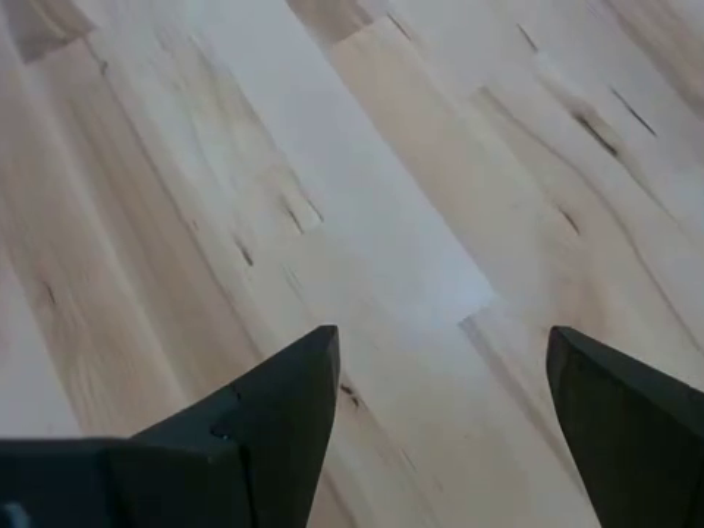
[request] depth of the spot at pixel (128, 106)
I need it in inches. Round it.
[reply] The spot at pixel (128, 106) sits about 10 inches away.
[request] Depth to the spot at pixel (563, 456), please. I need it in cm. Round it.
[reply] 17 centimetres.
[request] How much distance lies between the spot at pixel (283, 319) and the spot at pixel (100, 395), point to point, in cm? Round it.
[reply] It's about 8 centimetres.
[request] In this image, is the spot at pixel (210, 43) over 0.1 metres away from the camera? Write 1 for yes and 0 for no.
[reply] 1
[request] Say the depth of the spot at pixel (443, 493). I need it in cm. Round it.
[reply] 18 centimetres.
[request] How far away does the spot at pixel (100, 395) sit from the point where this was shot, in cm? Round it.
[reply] I'd say 21 centimetres.
